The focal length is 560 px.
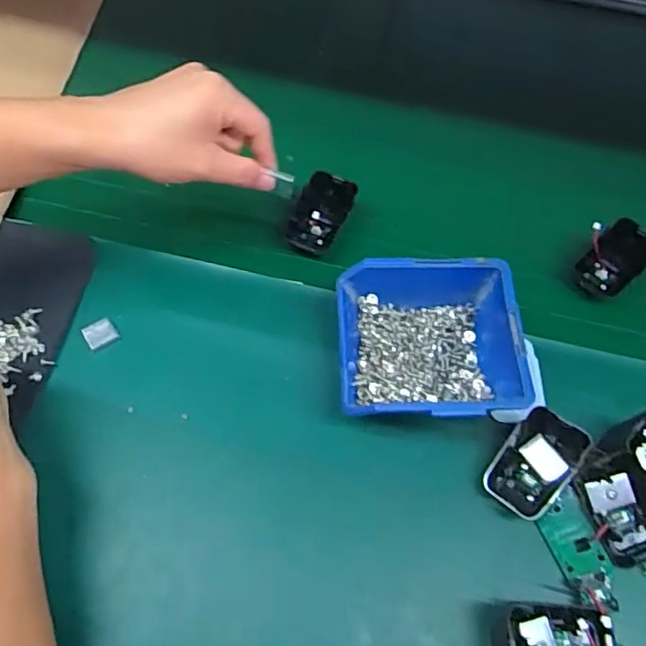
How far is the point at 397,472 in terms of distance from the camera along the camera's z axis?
1.295ft

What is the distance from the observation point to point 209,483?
38.6cm

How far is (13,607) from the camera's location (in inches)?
10.99

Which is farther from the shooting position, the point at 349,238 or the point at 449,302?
the point at 349,238

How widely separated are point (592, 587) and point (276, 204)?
37.9 centimetres

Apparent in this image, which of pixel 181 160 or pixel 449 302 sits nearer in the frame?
pixel 181 160

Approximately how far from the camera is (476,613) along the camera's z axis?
1.154ft

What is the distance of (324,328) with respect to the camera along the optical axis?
440 millimetres

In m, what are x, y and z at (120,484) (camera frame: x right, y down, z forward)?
(-0.136, 0.108, 0.378)

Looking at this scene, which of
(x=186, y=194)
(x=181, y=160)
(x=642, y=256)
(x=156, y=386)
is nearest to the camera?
(x=181, y=160)

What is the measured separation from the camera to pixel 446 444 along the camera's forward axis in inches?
16.02

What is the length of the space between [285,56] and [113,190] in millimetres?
459

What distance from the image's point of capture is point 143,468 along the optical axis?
38.5 centimetres

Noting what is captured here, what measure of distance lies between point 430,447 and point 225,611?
0.17 metres

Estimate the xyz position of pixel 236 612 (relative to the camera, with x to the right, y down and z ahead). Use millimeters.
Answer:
(-53, 179, 349)

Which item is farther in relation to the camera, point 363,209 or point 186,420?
point 363,209

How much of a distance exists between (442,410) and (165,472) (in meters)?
0.19

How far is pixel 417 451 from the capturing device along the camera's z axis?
15.88 inches

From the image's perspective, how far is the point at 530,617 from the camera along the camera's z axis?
0.33m

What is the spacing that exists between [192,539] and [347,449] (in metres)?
0.12

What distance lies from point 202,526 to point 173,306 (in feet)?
0.55

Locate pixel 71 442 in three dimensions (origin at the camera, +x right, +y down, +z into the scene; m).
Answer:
(-0.173, 0.082, 0.386)

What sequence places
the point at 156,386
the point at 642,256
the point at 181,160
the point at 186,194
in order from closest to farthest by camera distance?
the point at 181,160 < the point at 156,386 < the point at 642,256 < the point at 186,194
